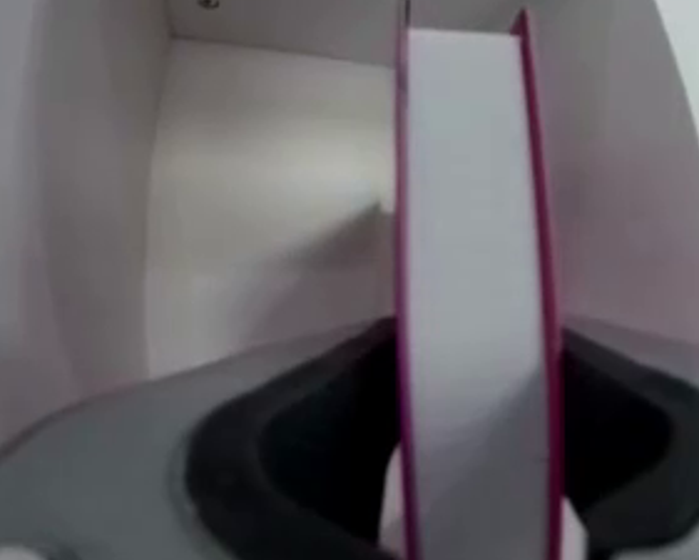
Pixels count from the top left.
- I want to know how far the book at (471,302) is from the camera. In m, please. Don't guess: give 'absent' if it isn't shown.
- 0.093 meters
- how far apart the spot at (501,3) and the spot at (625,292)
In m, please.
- 0.215 meters
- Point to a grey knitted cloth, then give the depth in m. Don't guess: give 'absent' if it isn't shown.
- absent
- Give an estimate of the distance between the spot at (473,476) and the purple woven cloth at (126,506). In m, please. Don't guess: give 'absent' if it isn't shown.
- absent
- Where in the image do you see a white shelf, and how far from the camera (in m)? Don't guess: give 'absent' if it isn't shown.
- (259,200), 0.291 meters
